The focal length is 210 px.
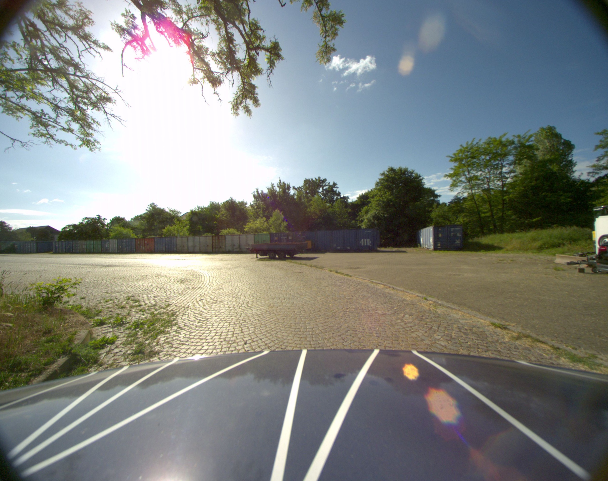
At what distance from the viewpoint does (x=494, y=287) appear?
23.0ft

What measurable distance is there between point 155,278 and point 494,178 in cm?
4552

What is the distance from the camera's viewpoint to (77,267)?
17.0m

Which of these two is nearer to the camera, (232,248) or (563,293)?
(563,293)

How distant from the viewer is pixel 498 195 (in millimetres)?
28443

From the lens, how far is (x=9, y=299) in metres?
3.48

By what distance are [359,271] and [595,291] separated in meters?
7.78

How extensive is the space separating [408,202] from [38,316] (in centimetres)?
4371

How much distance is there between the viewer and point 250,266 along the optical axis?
47.3 ft

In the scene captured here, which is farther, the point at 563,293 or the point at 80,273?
the point at 80,273

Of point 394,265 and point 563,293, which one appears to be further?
point 394,265

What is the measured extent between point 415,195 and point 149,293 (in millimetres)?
38683

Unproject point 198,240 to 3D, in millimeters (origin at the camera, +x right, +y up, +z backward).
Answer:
(-16309, 370, -32508)

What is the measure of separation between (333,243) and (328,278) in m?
16.2

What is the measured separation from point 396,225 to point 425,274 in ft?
93.3

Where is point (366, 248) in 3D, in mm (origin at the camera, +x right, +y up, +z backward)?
(6914, -637, -24168)

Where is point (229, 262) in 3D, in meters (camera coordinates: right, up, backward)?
(-6.32, -1.63, -17.87)

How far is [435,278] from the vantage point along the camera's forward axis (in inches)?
351

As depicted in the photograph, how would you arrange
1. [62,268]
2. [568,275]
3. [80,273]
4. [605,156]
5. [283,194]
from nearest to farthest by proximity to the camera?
[568,275], [80,273], [62,268], [605,156], [283,194]

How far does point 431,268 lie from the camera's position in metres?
11.9

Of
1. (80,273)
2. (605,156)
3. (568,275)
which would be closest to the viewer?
(568,275)

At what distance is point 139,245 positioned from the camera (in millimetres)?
37276

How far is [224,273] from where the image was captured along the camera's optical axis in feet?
37.2
